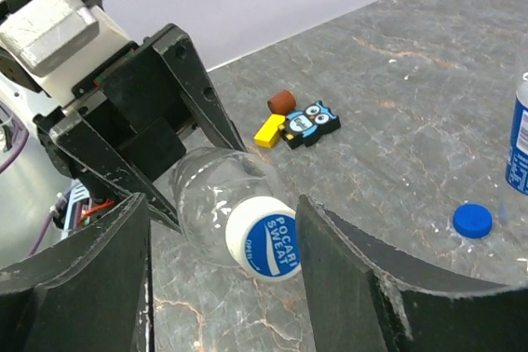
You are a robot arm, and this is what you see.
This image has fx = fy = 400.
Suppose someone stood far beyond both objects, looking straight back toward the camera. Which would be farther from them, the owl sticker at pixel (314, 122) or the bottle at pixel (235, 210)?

the bottle

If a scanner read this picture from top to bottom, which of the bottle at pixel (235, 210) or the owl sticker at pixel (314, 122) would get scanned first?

the owl sticker

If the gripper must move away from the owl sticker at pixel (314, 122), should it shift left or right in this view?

left

